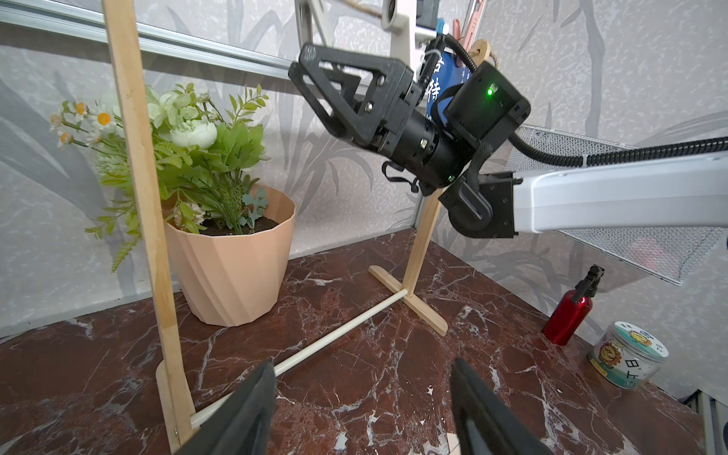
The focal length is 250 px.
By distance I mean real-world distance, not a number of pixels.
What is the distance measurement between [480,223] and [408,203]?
0.658 m

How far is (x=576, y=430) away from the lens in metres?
0.396

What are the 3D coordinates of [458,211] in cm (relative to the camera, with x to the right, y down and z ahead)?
(10.4, -1.4, 27.5)

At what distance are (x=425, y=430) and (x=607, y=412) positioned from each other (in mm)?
336

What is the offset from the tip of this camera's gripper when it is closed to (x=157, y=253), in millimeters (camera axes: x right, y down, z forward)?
(-154, -31, 95)

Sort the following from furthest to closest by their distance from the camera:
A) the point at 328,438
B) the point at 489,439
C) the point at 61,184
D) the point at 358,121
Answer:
the point at 61,184
the point at 328,438
the point at 358,121
the point at 489,439

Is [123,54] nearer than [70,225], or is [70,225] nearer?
[123,54]

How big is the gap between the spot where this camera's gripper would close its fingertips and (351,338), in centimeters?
39.6

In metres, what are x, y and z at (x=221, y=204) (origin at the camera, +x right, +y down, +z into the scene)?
(-0.209, -0.030, 0.378)

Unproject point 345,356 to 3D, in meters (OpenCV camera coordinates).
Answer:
(-0.029, 0.205, 0.430)

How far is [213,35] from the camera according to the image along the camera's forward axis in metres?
0.402

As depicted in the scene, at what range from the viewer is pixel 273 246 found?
392 mm

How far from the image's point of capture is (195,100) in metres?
0.321

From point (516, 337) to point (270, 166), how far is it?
630 millimetres

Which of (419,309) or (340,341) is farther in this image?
(419,309)

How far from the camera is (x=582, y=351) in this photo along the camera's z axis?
544 millimetres

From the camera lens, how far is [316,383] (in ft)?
1.257

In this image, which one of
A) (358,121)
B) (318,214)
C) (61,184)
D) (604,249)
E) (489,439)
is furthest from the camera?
(318,214)

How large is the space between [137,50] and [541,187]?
326 millimetres

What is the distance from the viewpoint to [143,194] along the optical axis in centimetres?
17.0

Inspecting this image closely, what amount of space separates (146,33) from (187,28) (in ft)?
0.215

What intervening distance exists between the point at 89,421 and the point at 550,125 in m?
0.961

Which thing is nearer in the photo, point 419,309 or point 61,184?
point 61,184

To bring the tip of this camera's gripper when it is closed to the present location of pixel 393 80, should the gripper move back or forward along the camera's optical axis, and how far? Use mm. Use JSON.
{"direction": "forward", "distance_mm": 109}

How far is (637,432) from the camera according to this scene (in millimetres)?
411

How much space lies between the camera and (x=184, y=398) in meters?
0.262

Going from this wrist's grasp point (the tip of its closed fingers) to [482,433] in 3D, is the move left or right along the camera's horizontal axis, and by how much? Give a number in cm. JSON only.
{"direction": "right", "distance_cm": 3.3}
